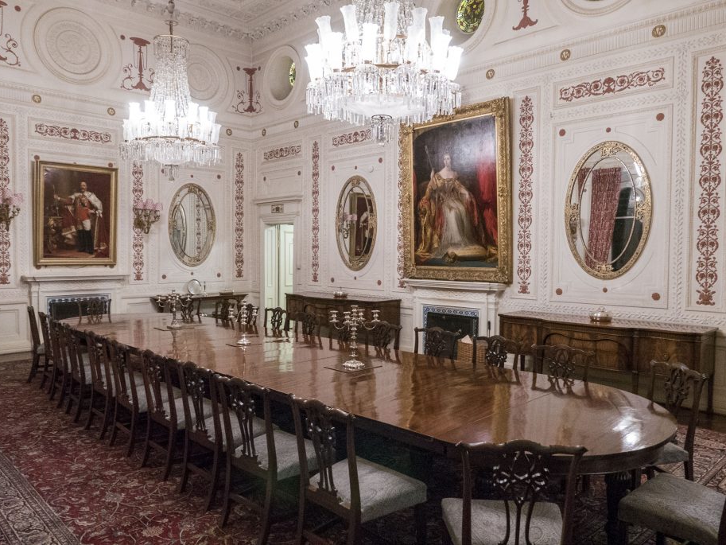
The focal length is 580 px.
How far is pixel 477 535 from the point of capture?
94.7 inches

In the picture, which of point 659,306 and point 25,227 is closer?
point 659,306

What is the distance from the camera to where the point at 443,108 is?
551 cm

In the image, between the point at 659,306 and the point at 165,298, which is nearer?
the point at 659,306

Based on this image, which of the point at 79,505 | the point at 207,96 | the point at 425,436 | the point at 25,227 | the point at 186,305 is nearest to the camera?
the point at 425,436

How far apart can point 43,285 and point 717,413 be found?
9086 millimetres

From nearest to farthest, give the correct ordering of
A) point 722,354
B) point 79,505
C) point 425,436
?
point 425,436 < point 79,505 < point 722,354

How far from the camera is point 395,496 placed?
279 cm

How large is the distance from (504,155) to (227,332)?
13.2ft

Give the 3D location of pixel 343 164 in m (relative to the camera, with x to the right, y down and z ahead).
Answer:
(-0.33, -1.79, 9.58)

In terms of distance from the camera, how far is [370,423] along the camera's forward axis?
9.77 ft

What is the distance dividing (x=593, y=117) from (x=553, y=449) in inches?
214

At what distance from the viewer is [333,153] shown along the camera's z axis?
973 centimetres

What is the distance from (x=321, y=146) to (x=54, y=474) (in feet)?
22.9

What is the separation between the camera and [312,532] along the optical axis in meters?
2.91

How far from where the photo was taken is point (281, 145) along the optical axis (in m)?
10.8

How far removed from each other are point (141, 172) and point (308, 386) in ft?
25.1

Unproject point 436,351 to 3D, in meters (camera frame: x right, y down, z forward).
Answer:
(0.63, 0.68, 5.01)

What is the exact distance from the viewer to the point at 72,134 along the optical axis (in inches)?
364

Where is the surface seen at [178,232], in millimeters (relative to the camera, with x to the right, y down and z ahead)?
(-3367, -726, 10545)

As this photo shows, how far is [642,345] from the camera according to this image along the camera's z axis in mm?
5654

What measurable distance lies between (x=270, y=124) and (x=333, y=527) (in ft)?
29.0

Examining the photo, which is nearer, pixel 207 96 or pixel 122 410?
pixel 122 410
